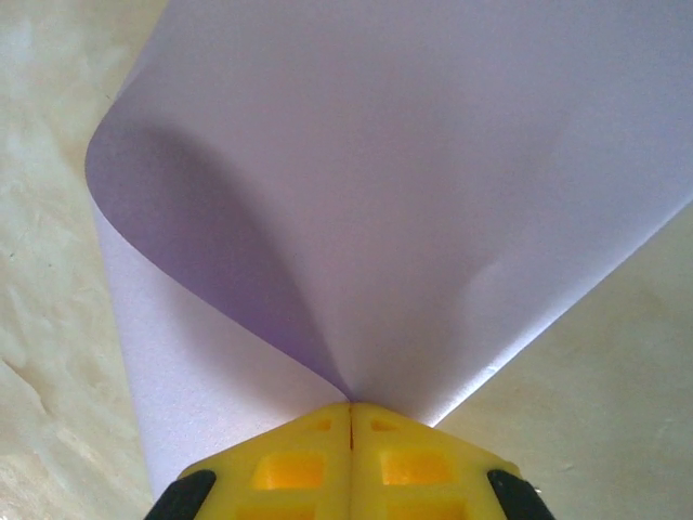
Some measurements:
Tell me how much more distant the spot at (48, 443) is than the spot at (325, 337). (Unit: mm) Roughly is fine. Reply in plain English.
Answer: In this image, the spot at (48, 443) is behind the spot at (325, 337) by roughly 49 millimeters.
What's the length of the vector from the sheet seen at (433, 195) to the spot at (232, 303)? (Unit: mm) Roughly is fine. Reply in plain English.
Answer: distance from the sheet seen at (433, 195) to the spot at (232, 303) is roughly 53 millimeters
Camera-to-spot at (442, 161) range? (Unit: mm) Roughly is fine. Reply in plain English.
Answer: By my estimate, the spot at (442, 161) is 76 millimeters from the camera.
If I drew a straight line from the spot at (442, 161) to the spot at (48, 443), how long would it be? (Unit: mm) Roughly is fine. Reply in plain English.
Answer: The distance of the spot at (442, 161) from the spot at (48, 443) is about 154 millimeters.
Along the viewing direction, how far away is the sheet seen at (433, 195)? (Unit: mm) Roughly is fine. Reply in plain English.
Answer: Along the camera's viewing axis, the sheet seen at (433, 195) is 78 millimeters out.
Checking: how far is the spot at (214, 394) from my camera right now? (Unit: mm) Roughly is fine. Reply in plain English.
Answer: The spot at (214, 394) sits 107 millimeters from the camera.
